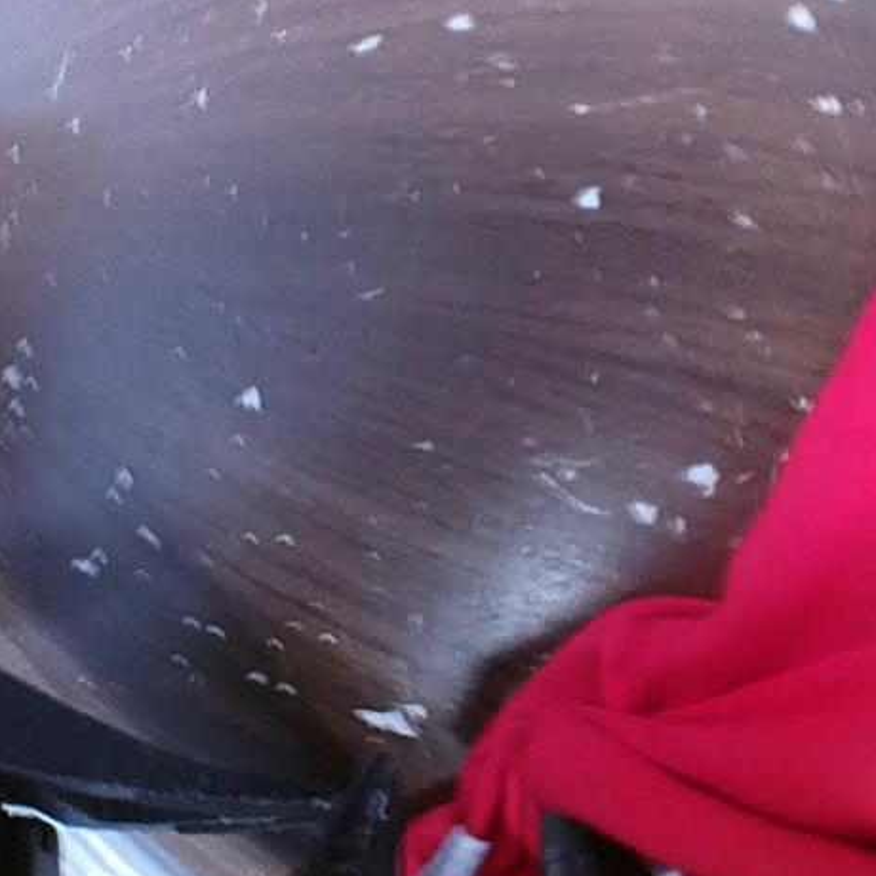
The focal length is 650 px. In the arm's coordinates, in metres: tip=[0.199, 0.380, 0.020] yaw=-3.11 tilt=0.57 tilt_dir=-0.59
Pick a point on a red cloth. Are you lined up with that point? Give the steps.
Red cloth: pixel (772, 737)
Where the gripper would land: (484, 768)
Error right in the picture ≈ 0.044 m
Error up in the picture ≈ 0.020 m
Picture right, in the arm's axes = (cos(yaw), sin(yaw)) = (cos(-3.11), sin(-3.11)) = (-1.000, -0.032)
Picture up, in the arm's axes = (-sin(yaw), cos(yaw)) = (0.032, -1.000)
Move = error right × picture right + error up × picture up = 0.044 × (-1.000, -0.032) + 0.020 × (0.032, -1.000) = (-0.043, -0.021) m
Goal = tip + move = (0.199, 0.380) + (-0.043, -0.021) = (0.156, 0.359) m
Length of the move = √((-0.043)² + (-0.021)²) = 0.048 m
Lined up (within 0.02 m)? 0.048 ≥ 0.02, so no
